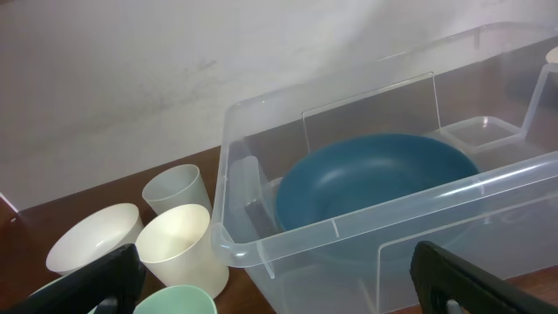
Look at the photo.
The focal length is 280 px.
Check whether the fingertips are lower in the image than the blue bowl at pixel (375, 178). yes
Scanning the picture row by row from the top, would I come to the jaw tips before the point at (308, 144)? no
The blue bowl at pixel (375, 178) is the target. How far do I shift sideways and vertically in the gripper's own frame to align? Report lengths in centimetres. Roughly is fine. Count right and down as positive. (12, 11)
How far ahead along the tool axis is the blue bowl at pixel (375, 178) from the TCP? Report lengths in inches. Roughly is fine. 9
